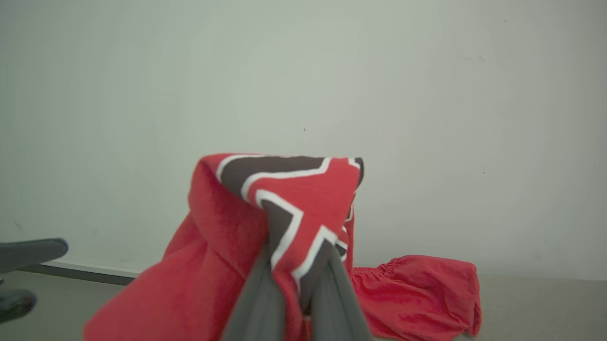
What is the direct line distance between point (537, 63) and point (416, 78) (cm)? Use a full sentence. Taking depth into account, point (537, 63) and point (416, 78) are 32 centimeters apart.
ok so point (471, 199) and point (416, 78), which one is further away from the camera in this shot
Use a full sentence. Of the pair point (471, 199) and point (416, 78), the one farther out is point (471, 199).
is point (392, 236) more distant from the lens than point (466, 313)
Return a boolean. True
